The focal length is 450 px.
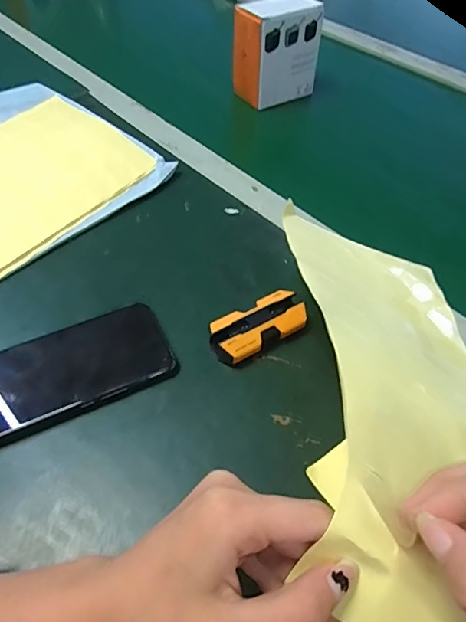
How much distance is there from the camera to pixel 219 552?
6.80 inches

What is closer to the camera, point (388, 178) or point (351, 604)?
point (351, 604)

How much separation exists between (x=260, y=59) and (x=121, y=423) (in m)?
0.486

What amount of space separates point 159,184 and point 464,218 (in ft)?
2.108

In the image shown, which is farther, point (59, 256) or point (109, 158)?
point (109, 158)

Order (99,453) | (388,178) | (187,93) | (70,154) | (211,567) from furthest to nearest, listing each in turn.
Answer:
1. (187,93)
2. (388,178)
3. (70,154)
4. (99,453)
5. (211,567)

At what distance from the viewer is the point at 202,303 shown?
389 millimetres

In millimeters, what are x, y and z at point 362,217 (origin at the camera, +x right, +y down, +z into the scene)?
(272, -195, 935)

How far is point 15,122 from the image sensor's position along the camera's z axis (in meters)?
0.516

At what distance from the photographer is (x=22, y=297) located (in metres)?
0.381

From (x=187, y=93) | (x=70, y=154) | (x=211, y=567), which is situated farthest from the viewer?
(x=187, y=93)

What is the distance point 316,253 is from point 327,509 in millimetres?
199

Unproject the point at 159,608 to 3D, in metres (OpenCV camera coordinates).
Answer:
(-0.028, 0.113, 0.175)

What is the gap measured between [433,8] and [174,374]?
3.649 ft

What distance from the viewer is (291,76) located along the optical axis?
0.612m

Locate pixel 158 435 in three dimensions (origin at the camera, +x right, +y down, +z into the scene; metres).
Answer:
(-0.051, 0.086, 0.314)

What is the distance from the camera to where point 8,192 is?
44.8 cm

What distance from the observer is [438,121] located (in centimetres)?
80.2

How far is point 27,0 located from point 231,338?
1.101 m

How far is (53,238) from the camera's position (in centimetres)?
43.3

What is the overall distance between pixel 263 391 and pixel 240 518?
16.4cm

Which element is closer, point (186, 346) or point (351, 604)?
point (351, 604)

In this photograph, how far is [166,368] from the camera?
33.6 cm
